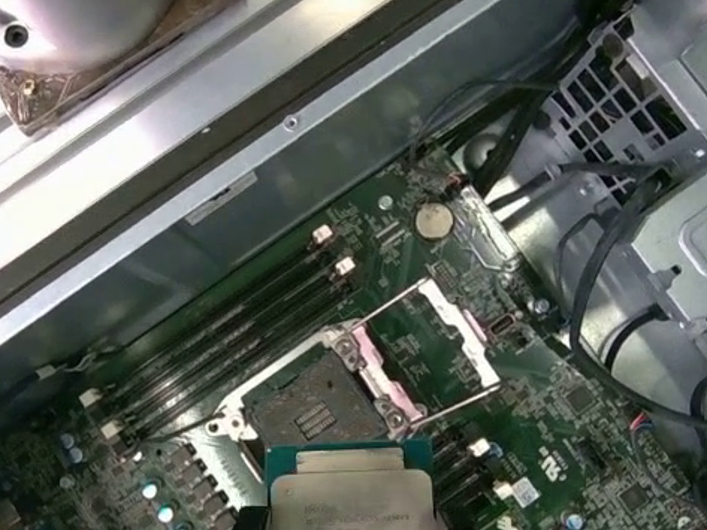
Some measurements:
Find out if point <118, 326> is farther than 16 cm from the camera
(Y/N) Y
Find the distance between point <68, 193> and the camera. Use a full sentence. The camera depth at point <68, 193> is 34.8 cm.
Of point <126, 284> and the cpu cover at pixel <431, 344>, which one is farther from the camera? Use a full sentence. Between the cpu cover at pixel <431, 344> and point <126, 284>, the more distant from the lens is the cpu cover at pixel <431, 344>.
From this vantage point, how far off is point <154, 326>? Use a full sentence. The range from the camera to point <154, 326> is 31.3 cm.
